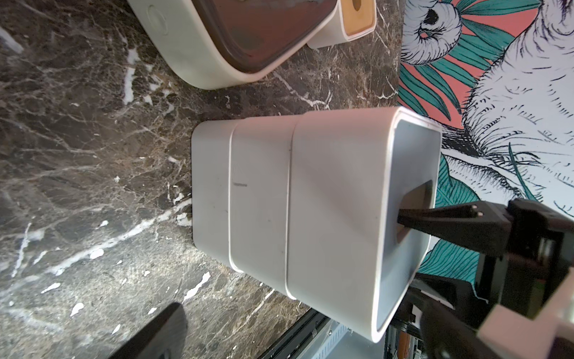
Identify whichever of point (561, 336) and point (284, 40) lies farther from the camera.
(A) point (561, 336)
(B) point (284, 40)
(B) point (284, 40)
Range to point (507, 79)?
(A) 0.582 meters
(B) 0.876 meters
(A) 0.582 meters
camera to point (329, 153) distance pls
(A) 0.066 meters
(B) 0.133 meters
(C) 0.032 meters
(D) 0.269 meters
(B) 0.133 meters
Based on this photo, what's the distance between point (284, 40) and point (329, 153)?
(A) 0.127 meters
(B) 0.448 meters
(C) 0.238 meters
(A) 0.127 meters
